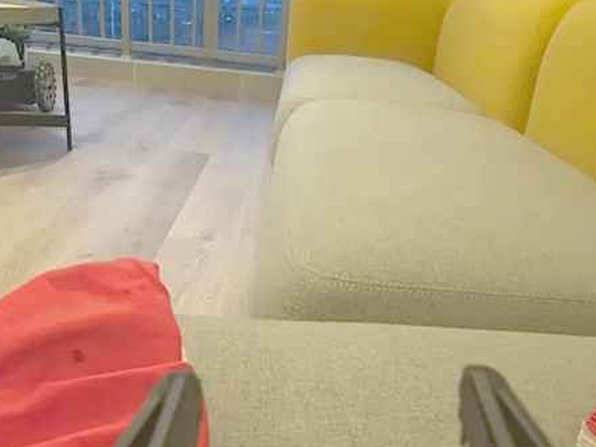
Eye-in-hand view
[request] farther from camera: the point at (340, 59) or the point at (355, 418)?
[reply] The point at (340, 59).
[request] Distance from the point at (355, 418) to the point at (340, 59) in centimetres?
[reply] 217.7 centimeters.
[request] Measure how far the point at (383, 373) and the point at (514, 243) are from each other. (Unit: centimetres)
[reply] 38.7 centimeters.
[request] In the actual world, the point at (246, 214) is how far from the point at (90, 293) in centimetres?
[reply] 146.1 centimeters.
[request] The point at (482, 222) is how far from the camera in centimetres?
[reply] 77.9 centimeters.
